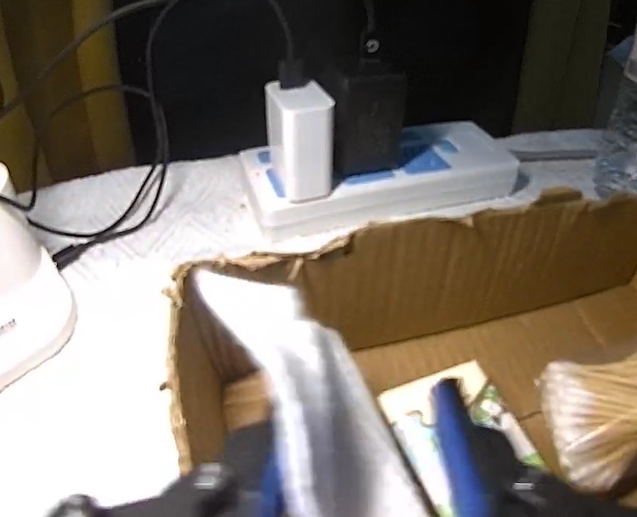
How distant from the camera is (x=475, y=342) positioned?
8.44 inches

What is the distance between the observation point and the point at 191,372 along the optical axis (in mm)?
143

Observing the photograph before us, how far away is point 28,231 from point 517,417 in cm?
27.3

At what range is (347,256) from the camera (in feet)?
0.564

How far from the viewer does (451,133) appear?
335 millimetres

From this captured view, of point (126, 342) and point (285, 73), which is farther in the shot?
point (285, 73)

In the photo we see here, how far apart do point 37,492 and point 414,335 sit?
19.0 centimetres

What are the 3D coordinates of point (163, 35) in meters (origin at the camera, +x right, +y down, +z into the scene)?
(-0.205, -0.287, 0.520)

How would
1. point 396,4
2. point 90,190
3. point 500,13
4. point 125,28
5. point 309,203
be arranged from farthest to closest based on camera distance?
1. point 500,13
2. point 396,4
3. point 125,28
4. point 90,190
5. point 309,203

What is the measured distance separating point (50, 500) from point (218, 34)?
56.8 cm

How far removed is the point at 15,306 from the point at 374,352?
0.194m

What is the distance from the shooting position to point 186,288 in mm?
151

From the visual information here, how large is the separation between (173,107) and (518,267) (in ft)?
1.721

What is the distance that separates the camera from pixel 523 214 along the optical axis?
0.185 m

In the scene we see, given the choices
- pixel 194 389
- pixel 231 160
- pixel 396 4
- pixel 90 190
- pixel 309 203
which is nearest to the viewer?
pixel 194 389

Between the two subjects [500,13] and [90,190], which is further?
[500,13]

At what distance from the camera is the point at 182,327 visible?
0.465 ft

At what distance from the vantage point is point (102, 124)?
0.407 m

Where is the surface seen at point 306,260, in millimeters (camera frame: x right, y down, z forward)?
(-4, 1, 167)

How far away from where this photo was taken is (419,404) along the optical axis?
0.162 m

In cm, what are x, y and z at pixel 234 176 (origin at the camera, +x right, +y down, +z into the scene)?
(-6.0, -5.8, 32.1)

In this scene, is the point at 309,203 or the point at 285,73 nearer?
the point at 285,73

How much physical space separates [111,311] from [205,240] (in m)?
0.072
